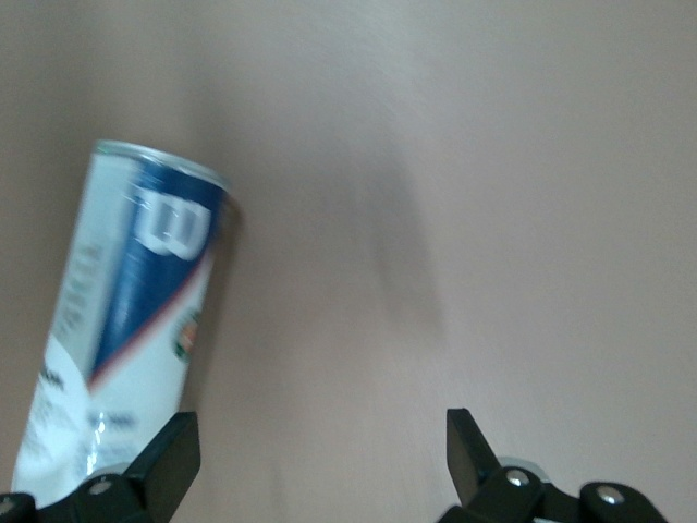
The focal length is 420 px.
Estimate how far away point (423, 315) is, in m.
0.255
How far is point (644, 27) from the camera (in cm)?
25.1
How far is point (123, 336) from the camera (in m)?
0.204
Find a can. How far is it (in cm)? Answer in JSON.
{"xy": [130, 316], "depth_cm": 20.5}
